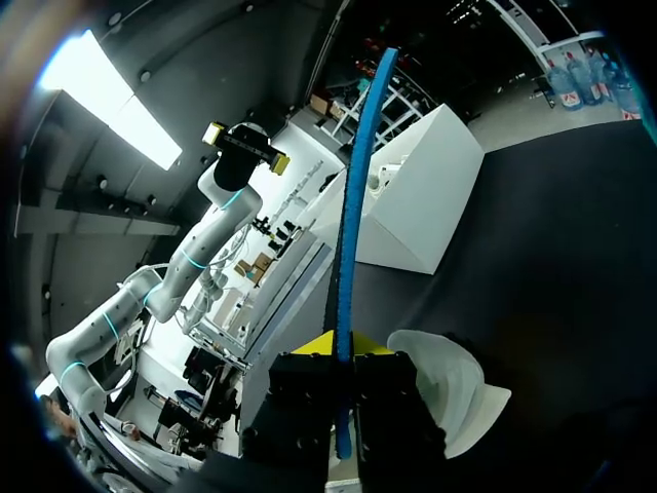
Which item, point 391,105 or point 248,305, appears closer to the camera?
point 391,105

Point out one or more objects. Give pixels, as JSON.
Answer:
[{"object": "shoe", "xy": [452, 386]}]

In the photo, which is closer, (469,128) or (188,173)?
(469,128)

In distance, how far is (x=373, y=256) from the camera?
16.76 inches

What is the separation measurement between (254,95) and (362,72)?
8.105 ft

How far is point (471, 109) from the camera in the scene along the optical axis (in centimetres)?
252.6

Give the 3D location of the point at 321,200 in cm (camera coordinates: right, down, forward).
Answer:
(-13.9, -32.4, 131.6)

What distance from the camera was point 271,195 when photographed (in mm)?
4301

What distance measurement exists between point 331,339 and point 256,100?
5.18m

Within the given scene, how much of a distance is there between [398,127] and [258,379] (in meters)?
4.28

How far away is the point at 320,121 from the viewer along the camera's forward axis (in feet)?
14.33

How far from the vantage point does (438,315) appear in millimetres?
249

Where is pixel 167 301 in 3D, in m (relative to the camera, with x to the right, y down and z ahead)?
(-0.489, 0.135, 0.439)

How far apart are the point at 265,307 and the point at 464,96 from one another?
4325mm

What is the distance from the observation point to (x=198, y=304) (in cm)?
143.0

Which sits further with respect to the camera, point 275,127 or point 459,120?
point 275,127

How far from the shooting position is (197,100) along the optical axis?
82.61 inches

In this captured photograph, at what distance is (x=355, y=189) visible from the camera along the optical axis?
0.260ft
